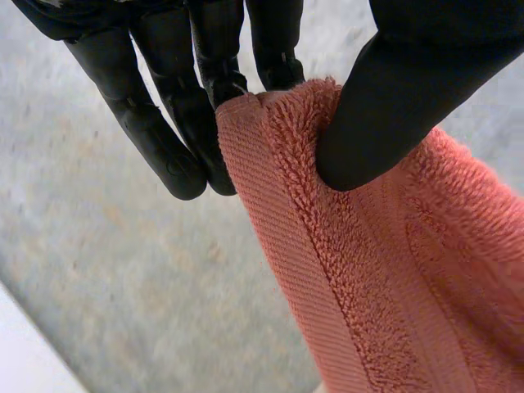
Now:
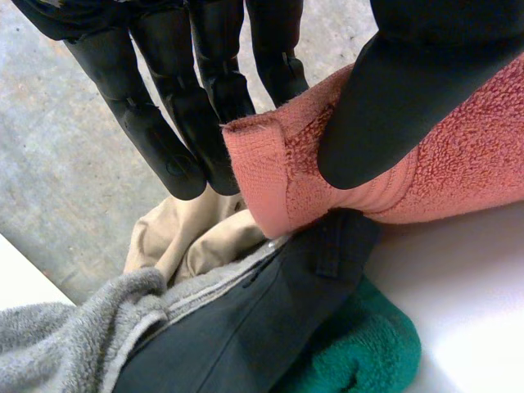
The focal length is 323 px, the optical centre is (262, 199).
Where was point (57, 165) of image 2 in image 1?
[179, 368]
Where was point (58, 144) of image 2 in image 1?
[181, 348]
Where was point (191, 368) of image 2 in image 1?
out of view
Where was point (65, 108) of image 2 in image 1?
[187, 314]
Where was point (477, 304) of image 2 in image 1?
out of view
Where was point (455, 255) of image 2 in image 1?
out of view
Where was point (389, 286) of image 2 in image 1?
out of view
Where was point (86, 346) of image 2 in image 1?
out of view
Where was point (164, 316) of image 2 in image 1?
out of view
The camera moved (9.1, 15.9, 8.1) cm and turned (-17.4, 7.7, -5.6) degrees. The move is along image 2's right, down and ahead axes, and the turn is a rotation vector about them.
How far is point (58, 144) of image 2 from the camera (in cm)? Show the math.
Same point in image 1: (181, 348)
Lens distortion: small
Corrected for the turn = (181, 348) rotated by (17.4, -7.7, 5.6) degrees = (133, 235)
Disparity in y = 235 − 144 = 91 px
Pixels from centre = 235 − 199 = 36 px
Depth = (focal length × move down − pixels from centre × move ahead) ÷ disparity = (323 × 15.9 − 36 × 8.1) ÷ 91 = (5135.7 − 291.6) ÷ 91 = 4844.1 ÷ 91 = 53.2 cm
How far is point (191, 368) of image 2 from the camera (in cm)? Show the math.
Same point in image 1: out of view, so can't triangulate
Depth by eye ≈ 17.9 cm
